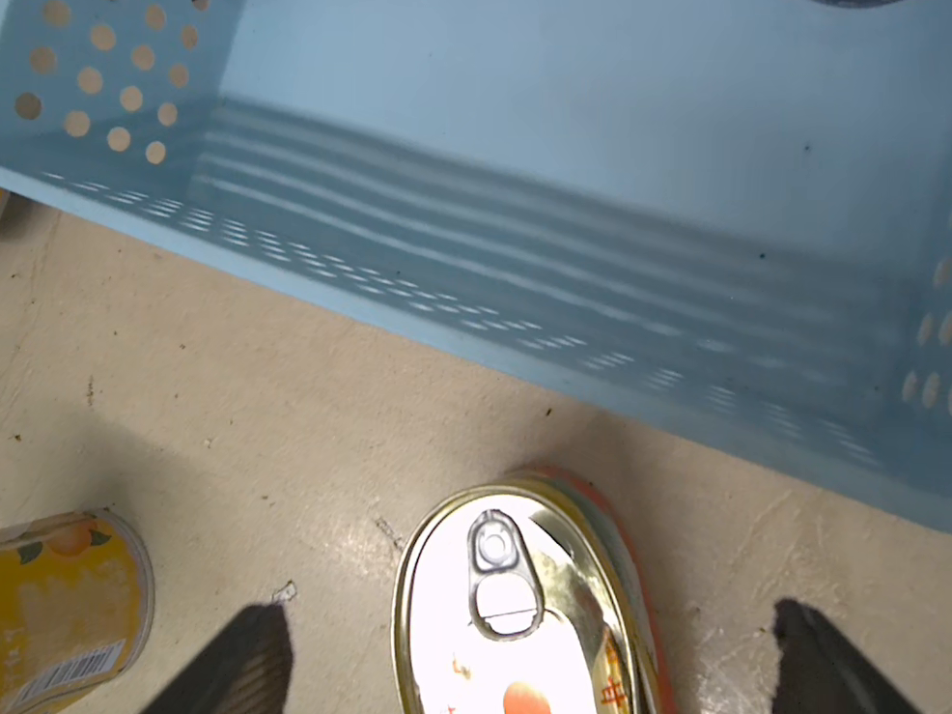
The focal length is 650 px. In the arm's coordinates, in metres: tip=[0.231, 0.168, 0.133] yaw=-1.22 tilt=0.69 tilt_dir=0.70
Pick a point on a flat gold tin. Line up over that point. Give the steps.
Flat gold tin: at (544, 708)
Spot straight below the gripper: (627, 526)
Gap right in the picture: about -0.020 m
Gap up in the picture: about -0.041 m
Picture right, in the arm's axes = (cos(yaw), sin(yaw)) = (cos(-1.22), sin(-1.22)) = (0.344, -0.939)
Picture up, in the arm's axes = (-sin(yaw), cos(yaw)) = (0.939, 0.344)
Move = gap right * picture right + gap up * picture up = -0.020 * (0.344, -0.939) + (-0.041) * (0.939, 0.344) = (-0.045, 0.005) m
Goal = tip + move = (0.231, 0.168) + (-0.045, 0.005) = (0.186, 0.173) m
Length of the move = sqrt((-0.045)^2 + 0.005^2) = 0.045 m
Lined up before the move (within 0.02 m)? 0.045 >= 0.02, so no
